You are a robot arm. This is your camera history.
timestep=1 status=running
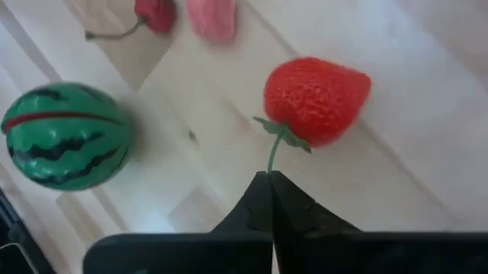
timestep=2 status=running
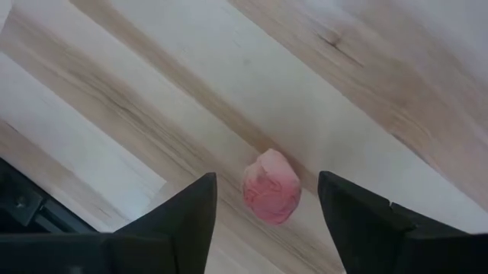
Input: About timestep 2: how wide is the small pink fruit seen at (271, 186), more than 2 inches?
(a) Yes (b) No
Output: (b)
